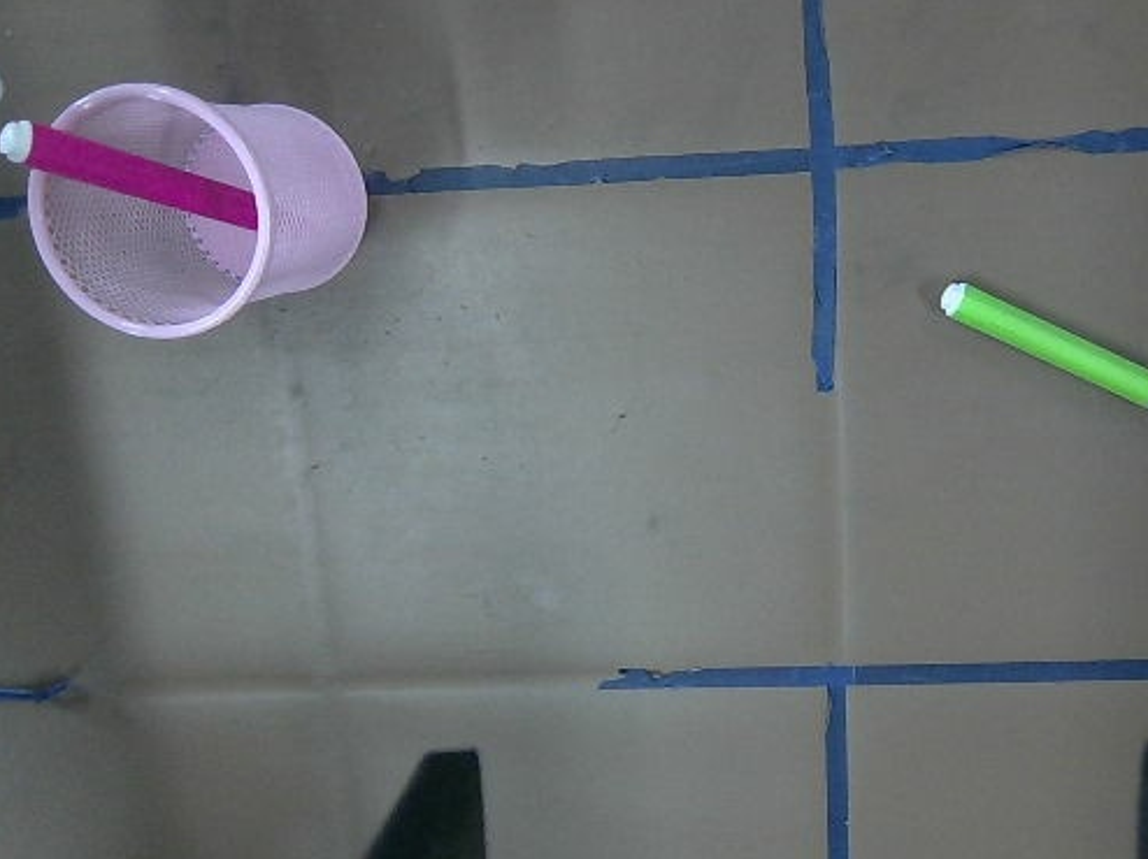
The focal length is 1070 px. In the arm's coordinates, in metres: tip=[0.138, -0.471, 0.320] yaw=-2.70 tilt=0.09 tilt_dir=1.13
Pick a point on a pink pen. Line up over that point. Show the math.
Pink pen: at (52, 149)
Going straight down, the gripper lands at: (805, 401)
Offset right in the image ≈ -0.255 m
Offset up in the image ≈ 0.108 m
Image right, in the arm's axes = (cos(yaw), sin(yaw)) = (cos(-2.70), sin(-2.70)) = (-0.904, -0.427)
Image up, in the arm's axes = (-sin(yaw), cos(yaw)) = (0.427, -0.904)
Move = offset right × image right + offset up × image up = -0.255 × (-0.904, -0.427) + 0.108 × (0.427, -0.904) = (0.277, 0.011) m
New position = tip + move = (0.138, -0.471) + (0.277, 0.011) = (0.415, -0.460) m
Distance to move = √(0.277² + 0.011²) = 0.277 m
Lined up before the move (within 0.02 m)? 0.277 ≥ 0.02, so no
